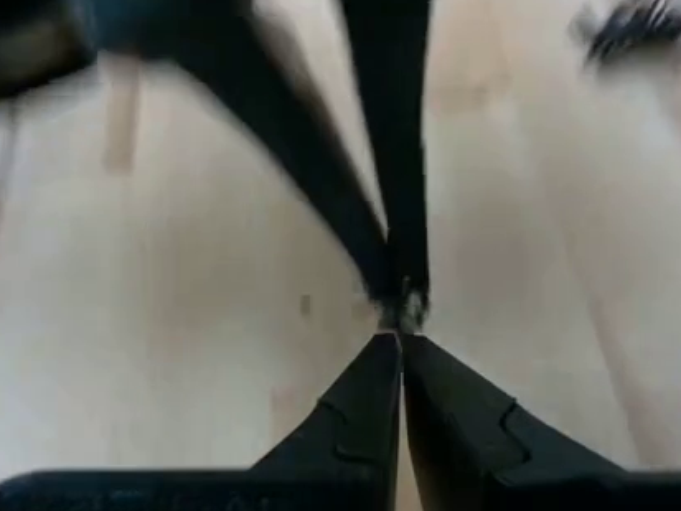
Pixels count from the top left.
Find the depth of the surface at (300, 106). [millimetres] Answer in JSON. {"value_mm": 102}
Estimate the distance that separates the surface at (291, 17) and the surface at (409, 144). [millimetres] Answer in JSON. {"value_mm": 127}
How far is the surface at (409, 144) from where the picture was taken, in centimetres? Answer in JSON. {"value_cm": 10.4}
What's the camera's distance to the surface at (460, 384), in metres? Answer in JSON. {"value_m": 0.081}
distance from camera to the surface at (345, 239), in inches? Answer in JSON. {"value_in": 4.4}
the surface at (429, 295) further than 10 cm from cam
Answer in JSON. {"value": true}
